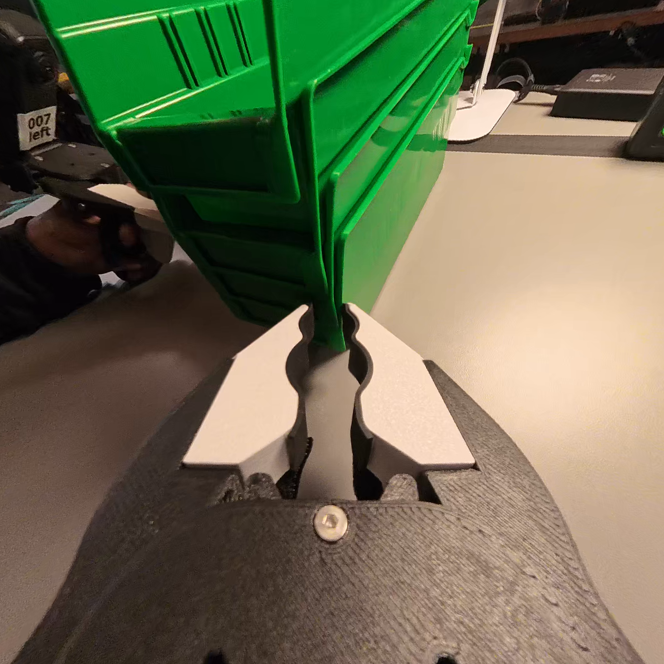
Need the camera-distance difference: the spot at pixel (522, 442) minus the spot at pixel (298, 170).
0.059 m
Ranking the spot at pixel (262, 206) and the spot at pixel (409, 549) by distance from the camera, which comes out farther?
the spot at pixel (262, 206)
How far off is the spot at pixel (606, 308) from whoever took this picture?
0.185 m
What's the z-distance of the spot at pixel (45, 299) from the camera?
0.288 m
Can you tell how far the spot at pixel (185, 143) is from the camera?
0.099 m
